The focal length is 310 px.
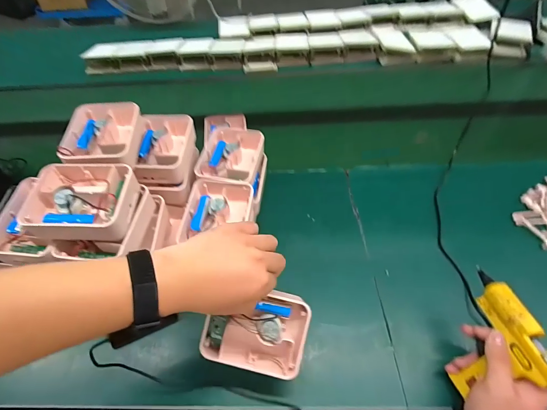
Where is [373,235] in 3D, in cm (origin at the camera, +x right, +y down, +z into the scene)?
(18.4, 5.7, 60.4)

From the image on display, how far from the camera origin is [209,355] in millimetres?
385

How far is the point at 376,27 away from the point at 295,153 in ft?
1.741

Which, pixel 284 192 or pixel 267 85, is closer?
pixel 284 192

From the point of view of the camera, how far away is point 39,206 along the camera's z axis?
378 millimetres

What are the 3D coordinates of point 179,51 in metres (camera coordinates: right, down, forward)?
(-0.294, -0.475, 0.928)

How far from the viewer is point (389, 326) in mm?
501

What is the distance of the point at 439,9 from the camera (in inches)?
43.19

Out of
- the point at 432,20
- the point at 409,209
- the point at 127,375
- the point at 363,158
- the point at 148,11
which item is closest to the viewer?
the point at 127,375

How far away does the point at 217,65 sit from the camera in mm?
942

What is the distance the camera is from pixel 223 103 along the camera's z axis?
3.146 feet

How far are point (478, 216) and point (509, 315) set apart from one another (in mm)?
300

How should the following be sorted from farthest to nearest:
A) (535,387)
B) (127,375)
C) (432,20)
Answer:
(432,20) → (127,375) → (535,387)

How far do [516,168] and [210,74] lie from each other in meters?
0.802

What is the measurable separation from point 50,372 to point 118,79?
86.7cm

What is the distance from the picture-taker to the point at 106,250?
1.265 feet

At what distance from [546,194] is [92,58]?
1.182 m

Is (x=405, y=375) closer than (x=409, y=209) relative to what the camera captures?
Yes

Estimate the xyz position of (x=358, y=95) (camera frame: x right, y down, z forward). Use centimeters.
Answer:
(24.4, -32.4, 94.2)

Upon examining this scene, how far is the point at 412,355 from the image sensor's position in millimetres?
484

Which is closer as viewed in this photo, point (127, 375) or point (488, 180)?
point (127, 375)

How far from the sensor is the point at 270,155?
0.897 meters

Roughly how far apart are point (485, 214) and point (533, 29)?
723mm
